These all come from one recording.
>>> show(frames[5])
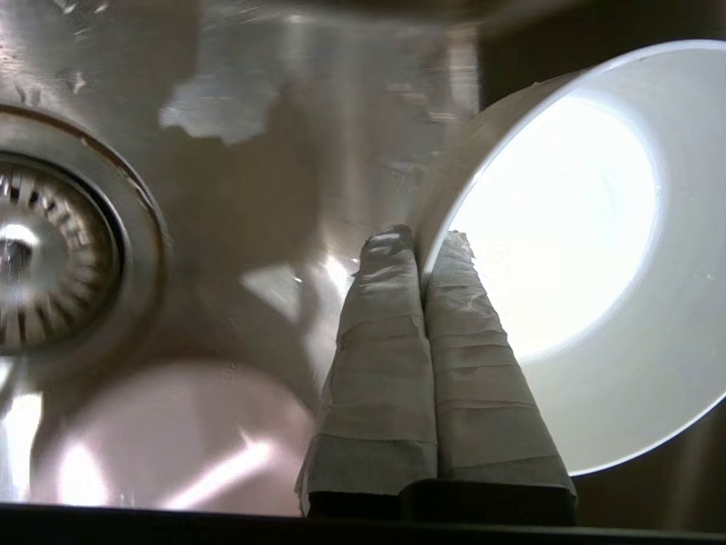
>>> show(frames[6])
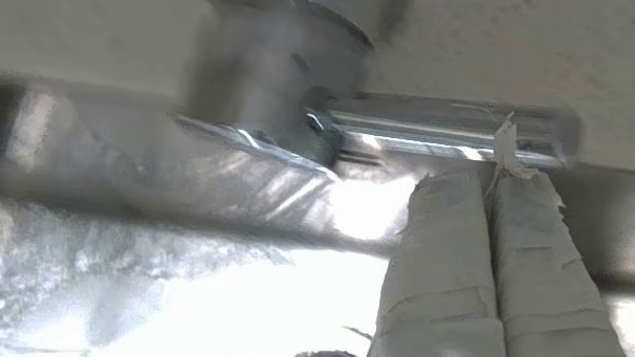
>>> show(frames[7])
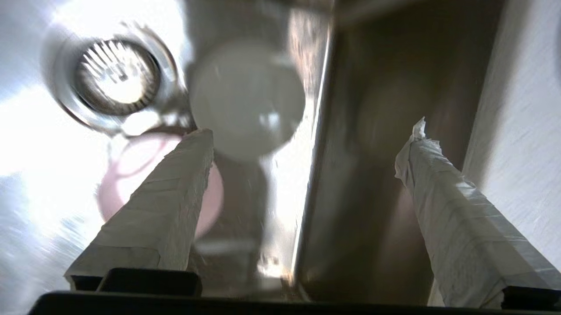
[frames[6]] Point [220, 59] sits 17.8 centimetres from the camera.
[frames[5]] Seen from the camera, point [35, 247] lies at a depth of 21.2 centimetres.
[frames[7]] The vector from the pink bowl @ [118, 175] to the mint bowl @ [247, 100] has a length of 17.3 centimetres.
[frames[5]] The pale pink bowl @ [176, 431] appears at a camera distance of 24.9 centimetres.
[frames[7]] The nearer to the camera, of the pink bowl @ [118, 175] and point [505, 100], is point [505, 100].
